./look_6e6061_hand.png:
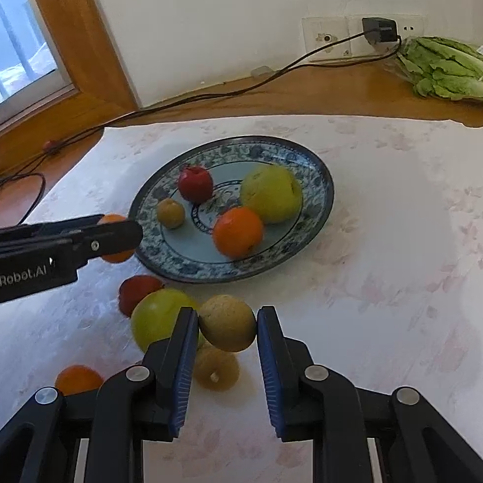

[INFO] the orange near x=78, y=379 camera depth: 155 mm.
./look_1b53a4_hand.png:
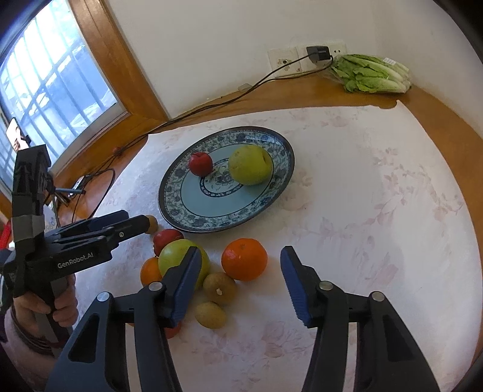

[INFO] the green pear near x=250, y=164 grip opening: 47 mm.
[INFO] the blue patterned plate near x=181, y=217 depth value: 204 mm.
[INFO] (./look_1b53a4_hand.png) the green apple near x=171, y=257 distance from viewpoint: 136 mm.
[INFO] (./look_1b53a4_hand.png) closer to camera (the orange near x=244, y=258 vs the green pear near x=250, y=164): The orange.
